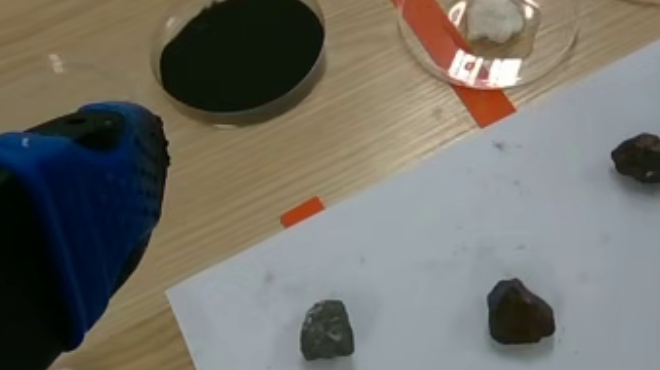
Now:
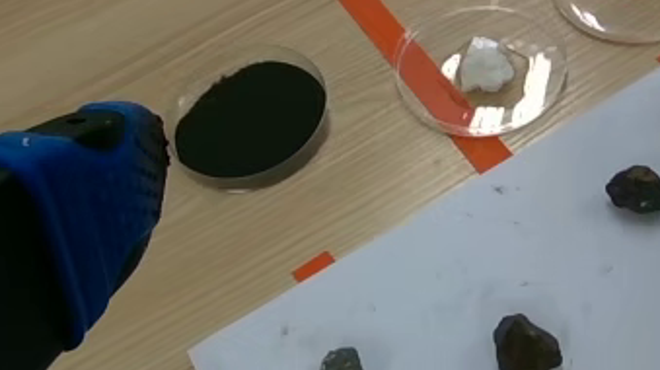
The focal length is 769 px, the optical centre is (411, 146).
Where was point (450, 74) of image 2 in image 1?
[456, 20]
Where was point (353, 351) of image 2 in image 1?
[340, 305]
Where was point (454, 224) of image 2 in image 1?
[451, 179]
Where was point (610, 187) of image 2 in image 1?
[616, 154]
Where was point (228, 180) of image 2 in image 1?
[216, 114]
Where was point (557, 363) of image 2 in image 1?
[550, 331]
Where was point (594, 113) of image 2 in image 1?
[604, 74]
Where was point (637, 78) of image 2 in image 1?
[650, 41]
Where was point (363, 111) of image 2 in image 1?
[362, 52]
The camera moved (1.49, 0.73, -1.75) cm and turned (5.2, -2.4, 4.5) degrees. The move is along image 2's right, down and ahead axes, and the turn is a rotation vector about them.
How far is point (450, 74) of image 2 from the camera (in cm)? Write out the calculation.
In image 1: (456, 20)
Lens distortion: small
Without the rotation = (456, 20) rotated by (-5.2, 2.4, -4.5) degrees = (481, 86)
Shift in x = 481 - 450 = 31 px
Pixels from centre = 481 - 411 = 70 px
Depth = (focal length * move right - pixels from centre * move ahead) / shift = (769 * 1.49 - 70 * (-1.75)) / 31 = (1145.81 - (-122.5)) / 31 = 1268.31 / 31 = 40.9 cm
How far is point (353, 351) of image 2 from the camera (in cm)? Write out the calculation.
In image 1: (340, 305)
Lens distortion: small
Without the rotation = (340, 305) rotated by (-5.2, 2.4, -4.5) degrees = (387, 383)
Shift in x = 387 - 353 = 34 px
Pixels from centre = 387 - 411 = -24 px
Depth = (focal length * move right - pixels from centre * move ahead) / shift = (769 * 1.49 - (-24) * (-1.75)) / 34 = (1145.81 - 42) / 34 = 1103.81 / 34 = 32.5 cm
